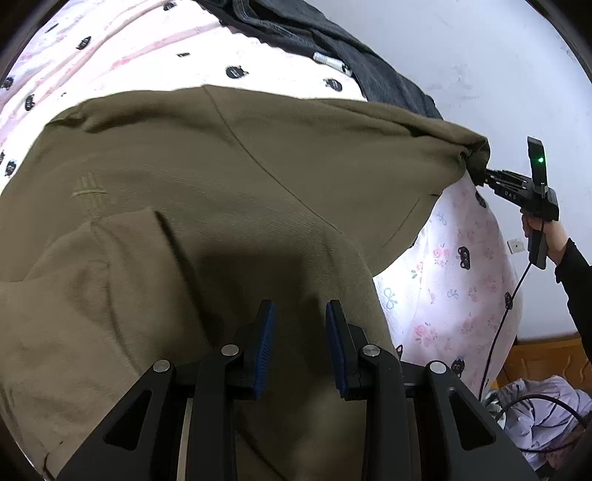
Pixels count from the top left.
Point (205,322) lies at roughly 13 centimeters from the camera.
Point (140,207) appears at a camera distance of 13 centimeters.
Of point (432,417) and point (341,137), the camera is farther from point (341,137).
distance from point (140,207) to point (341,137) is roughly 18 centimeters
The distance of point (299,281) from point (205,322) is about 7 centimeters.
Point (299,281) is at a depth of 15 centimeters.
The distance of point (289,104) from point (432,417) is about 22 centimeters.
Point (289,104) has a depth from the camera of 17 centimeters.
